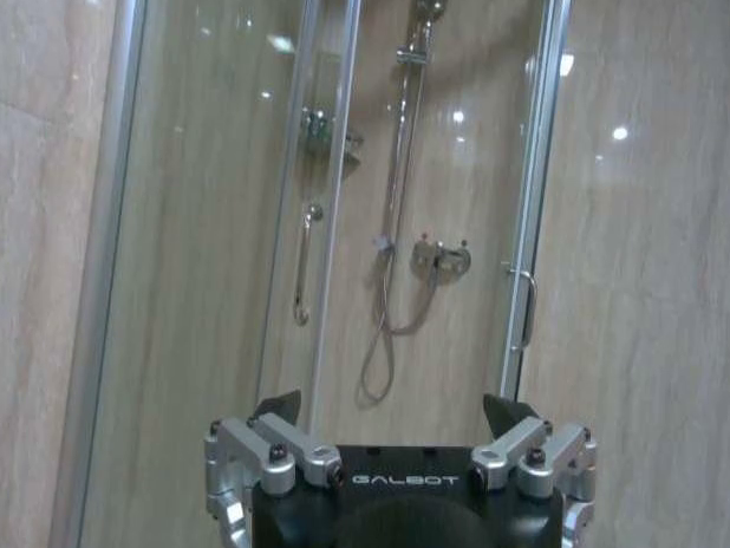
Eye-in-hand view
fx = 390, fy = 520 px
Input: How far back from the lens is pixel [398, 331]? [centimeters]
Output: Around 141.7 cm
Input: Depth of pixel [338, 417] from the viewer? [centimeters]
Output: Around 145.8 cm
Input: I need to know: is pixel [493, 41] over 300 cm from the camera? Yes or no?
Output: No
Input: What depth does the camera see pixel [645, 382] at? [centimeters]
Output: Around 121.8 cm
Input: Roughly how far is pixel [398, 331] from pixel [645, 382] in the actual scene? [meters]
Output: Around 0.805 m
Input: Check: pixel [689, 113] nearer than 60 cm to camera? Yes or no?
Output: No
